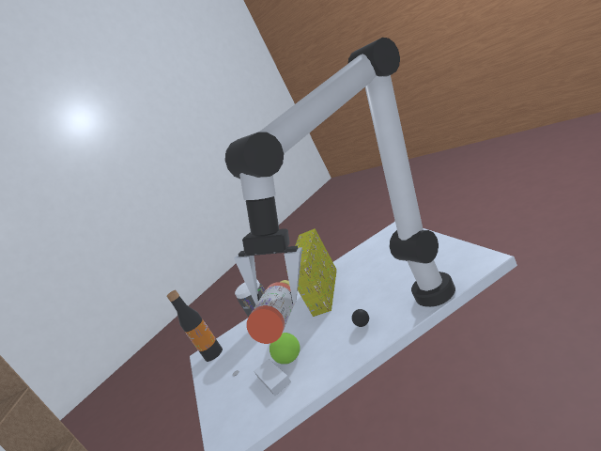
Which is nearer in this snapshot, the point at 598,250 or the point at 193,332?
the point at 193,332

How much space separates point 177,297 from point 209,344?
0.17 m

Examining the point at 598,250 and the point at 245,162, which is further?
the point at 598,250

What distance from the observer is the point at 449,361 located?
64.23 inches

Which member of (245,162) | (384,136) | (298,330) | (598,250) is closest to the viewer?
(245,162)

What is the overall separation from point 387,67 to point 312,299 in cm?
62.0

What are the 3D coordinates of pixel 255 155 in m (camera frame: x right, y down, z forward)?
(-0.072, -0.113, 0.683)

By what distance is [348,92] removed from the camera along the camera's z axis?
0.81 m

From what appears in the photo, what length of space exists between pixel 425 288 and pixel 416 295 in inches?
1.05

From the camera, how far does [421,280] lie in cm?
97.0

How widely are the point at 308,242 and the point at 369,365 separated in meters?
0.42

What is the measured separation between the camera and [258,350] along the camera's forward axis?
116.0 cm

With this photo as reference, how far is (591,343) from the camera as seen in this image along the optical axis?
4.625 ft

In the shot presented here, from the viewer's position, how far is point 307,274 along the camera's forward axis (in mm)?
1125

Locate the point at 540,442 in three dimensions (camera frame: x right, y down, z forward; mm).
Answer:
(688, 621, 1211)

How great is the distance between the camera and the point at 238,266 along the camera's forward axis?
2.485 ft

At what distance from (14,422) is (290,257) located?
1759 mm

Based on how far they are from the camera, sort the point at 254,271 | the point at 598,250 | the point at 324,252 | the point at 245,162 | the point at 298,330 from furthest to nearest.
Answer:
1. the point at 598,250
2. the point at 324,252
3. the point at 298,330
4. the point at 254,271
5. the point at 245,162

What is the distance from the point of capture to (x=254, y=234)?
733 millimetres

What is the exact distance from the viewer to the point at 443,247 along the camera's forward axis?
117.4 cm

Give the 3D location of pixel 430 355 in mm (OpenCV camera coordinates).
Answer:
(524, 524, 1703)

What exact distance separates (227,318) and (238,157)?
2346mm

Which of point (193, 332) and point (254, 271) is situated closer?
point (254, 271)
